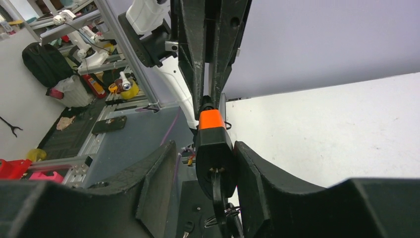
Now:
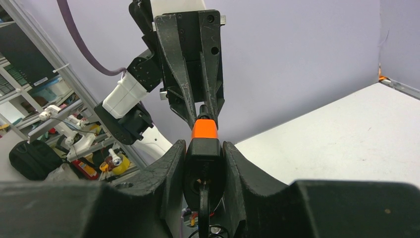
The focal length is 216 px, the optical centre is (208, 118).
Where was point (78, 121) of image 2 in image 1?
[93, 35]
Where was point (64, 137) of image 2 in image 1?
[77, 48]
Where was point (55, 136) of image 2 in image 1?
[68, 45]
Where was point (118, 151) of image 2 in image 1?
[129, 76]
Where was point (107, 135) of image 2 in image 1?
[120, 56]
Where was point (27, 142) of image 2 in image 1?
[40, 44]
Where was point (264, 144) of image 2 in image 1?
[278, 106]
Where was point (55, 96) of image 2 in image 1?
[72, 2]
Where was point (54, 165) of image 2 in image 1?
[65, 74]
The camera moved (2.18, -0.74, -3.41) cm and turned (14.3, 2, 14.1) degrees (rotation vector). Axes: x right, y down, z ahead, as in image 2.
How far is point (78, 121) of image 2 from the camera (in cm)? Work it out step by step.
In image 1: (93, 35)
Lens distortion: small
Corrected for the turn = (93, 35) rotated by (-14.3, -2, -14.1) degrees = (79, 121)
Disparity in x = 79 − 78 = 1 px, too small to triangulate
Depth by eye ≈ 128.7 cm
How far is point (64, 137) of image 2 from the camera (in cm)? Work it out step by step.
In image 1: (77, 48)
Lens distortion: small
Corrected for the turn = (77, 48) rotated by (-14.3, -2, -14.1) degrees = (64, 137)
Disparity in x = 64 − 64 = 0 px, too small to triangulate
Depth by eye ≈ 140.6 cm
